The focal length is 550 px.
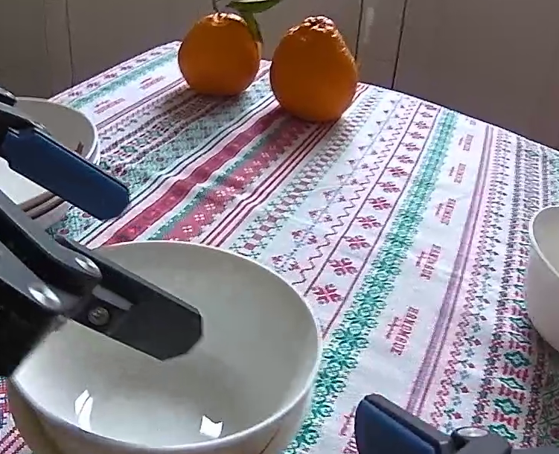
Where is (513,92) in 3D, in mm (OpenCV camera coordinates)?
(483, -274, 1038)

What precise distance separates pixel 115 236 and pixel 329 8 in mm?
909

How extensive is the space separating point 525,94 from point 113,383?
1067 millimetres

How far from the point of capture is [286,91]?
49.0cm

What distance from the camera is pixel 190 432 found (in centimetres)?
18.5

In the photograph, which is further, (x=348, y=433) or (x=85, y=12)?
(x=85, y=12)

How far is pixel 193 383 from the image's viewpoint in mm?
194

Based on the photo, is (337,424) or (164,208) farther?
(164,208)

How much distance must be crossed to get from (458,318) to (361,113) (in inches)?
10.86

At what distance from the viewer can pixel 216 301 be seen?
19.4 cm

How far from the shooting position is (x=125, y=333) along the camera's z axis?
0.14 meters

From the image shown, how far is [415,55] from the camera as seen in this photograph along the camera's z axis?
3.529ft

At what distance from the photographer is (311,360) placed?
16.0 cm

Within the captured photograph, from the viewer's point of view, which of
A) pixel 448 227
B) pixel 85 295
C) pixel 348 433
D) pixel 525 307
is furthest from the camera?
pixel 448 227

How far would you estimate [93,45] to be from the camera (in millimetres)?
1315

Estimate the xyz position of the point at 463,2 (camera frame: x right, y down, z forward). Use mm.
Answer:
(372, -436, 983)

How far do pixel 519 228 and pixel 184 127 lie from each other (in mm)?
287

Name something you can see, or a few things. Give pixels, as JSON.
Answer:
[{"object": "wide white bowl", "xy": [169, 368]}]
